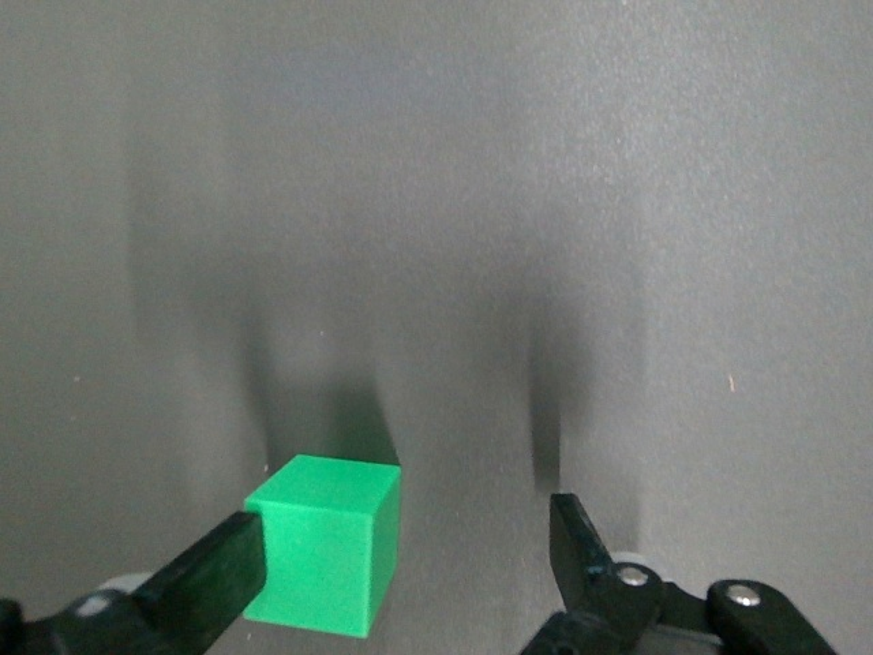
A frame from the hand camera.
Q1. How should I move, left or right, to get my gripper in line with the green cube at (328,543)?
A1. Left, no doubt.

